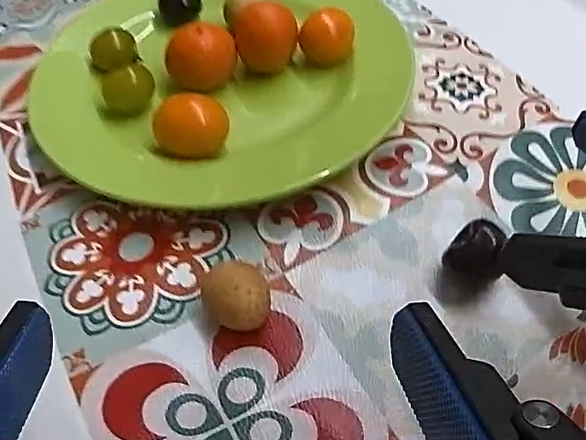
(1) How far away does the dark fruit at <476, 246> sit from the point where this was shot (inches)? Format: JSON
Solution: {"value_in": 7}
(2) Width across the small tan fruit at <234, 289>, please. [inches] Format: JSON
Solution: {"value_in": 1}
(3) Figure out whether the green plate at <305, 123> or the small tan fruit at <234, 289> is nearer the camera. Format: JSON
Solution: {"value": "small tan fruit"}
